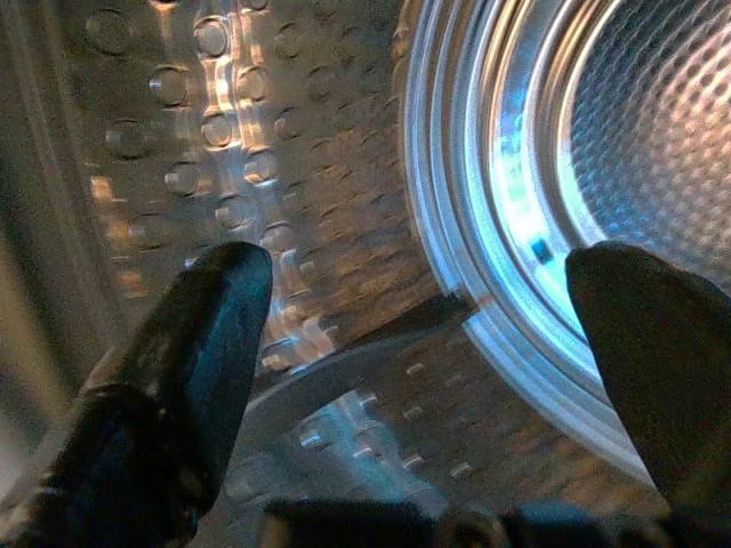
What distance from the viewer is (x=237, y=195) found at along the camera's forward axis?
34.9cm

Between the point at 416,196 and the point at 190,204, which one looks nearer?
the point at 190,204

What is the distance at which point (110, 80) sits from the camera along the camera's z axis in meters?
0.245

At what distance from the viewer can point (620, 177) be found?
0.441m

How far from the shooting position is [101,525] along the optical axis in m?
0.057

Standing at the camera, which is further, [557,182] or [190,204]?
[557,182]

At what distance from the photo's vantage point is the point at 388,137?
450 millimetres

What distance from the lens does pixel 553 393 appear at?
46.3 centimetres

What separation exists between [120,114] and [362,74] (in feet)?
0.725

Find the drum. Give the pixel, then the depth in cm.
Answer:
(640,137), 42.2 cm

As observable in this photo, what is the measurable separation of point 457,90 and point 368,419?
316mm

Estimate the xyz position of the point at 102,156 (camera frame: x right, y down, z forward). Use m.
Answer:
(-0.143, -0.061, 0.251)

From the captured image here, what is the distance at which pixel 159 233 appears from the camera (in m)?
0.291

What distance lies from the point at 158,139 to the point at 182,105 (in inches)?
1.19

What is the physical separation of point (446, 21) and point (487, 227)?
19.8cm

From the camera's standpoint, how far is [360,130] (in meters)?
0.432

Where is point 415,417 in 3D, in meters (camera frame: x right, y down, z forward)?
(0.047, 0.139, 0.434)

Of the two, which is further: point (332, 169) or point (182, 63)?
point (332, 169)
